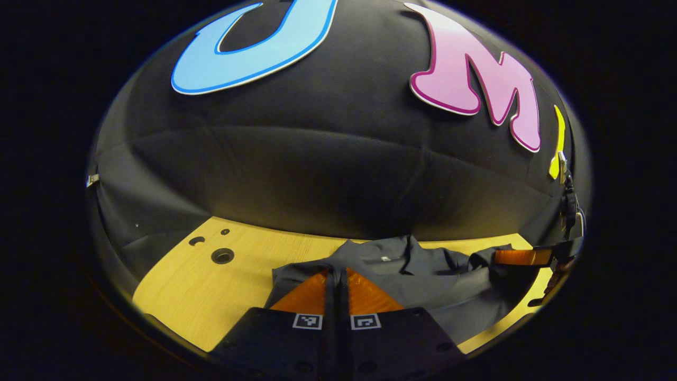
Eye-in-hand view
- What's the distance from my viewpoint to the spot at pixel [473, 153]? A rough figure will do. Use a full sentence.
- The estimated depth of the spot at pixel [473, 153] from the camera is 19 cm.
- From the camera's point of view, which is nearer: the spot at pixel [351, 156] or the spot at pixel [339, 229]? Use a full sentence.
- Out of the spot at pixel [351, 156] and the spot at pixel [339, 229], closest to the camera is the spot at pixel [351, 156].
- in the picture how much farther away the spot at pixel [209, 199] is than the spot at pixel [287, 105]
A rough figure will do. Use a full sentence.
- Depth-wise, the spot at pixel [209, 199] exceeds the spot at pixel [287, 105] by 13 cm.
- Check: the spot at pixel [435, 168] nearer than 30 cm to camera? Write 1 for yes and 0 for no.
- 1
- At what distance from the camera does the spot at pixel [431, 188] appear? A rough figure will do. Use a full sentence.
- The scene depth at the spot at pixel [431, 188] is 24 cm.
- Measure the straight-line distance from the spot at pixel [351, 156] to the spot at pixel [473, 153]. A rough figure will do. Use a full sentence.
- As the crow flies, the spot at pixel [351, 156] to the spot at pixel [473, 153] is 19 cm.
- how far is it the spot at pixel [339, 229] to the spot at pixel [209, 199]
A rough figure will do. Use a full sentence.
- The actual distance between the spot at pixel [339, 229] and the spot at pixel [209, 199] is close to 30 cm.
